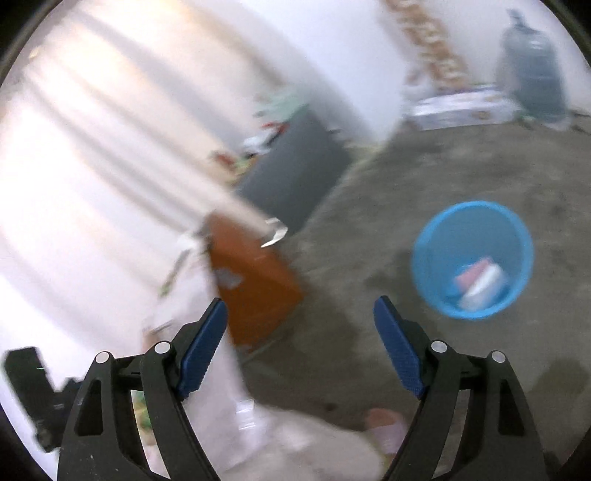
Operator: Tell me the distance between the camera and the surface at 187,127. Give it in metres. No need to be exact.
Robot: The depth is 1.01 m.
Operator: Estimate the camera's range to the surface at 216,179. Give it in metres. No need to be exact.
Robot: Approximately 1.09 m.
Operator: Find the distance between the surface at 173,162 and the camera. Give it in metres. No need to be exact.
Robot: The camera is 0.93 m from the surface at 173,162.
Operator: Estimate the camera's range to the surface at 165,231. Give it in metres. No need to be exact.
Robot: Depth: 1.06 m.
